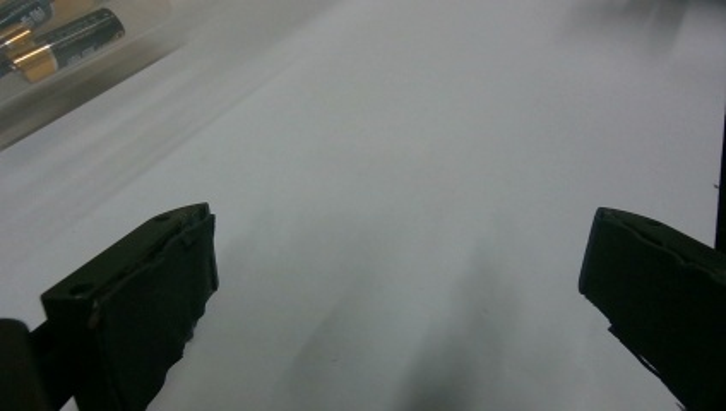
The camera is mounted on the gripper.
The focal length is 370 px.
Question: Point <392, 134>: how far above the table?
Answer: 0 millimeters

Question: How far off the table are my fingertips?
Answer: 37 millimeters

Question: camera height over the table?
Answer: 134 millimeters

